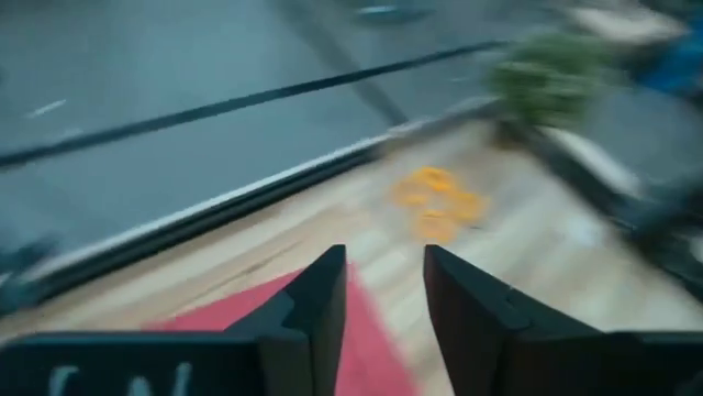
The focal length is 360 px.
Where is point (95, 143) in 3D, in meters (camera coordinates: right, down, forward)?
(-1.063, -0.236, 1.443)

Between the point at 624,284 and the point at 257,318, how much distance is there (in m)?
0.648

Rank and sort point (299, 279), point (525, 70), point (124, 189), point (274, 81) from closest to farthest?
point (299, 279) → point (525, 70) → point (124, 189) → point (274, 81)

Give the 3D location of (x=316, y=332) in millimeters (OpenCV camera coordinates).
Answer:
(-7, 23, 63)

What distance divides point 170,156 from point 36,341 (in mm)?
1647

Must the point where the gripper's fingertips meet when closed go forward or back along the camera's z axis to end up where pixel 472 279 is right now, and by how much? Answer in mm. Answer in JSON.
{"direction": "back", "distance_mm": 29}

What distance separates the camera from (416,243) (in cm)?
47.7

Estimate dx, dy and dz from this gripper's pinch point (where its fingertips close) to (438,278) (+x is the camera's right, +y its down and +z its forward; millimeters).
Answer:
(11, 1, -19)

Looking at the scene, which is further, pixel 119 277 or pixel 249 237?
pixel 249 237

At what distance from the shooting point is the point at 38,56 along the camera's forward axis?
1570mm

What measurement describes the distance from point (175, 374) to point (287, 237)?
1.328ft

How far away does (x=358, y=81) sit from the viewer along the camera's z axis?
2.127 metres

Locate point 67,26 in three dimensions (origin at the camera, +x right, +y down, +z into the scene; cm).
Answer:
(-139.8, -84.8, 171.6)

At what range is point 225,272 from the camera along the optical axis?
15.30 inches

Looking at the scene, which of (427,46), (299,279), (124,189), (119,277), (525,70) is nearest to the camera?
(299,279)

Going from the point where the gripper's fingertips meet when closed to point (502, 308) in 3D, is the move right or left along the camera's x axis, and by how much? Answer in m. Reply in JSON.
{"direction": "right", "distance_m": 0.018}

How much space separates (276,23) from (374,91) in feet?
2.554

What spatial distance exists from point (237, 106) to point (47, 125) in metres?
0.760

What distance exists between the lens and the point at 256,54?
6.546 feet

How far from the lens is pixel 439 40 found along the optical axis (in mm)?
2684

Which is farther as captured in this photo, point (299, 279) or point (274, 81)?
point (274, 81)

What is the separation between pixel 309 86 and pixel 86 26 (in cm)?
113.1

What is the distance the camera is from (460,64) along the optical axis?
2.566 metres

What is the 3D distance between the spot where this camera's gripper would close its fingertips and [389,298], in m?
0.328

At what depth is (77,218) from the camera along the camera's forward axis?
4.056ft

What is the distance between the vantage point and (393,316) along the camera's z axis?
41.0 cm

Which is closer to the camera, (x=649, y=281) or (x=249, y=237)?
(x=249, y=237)
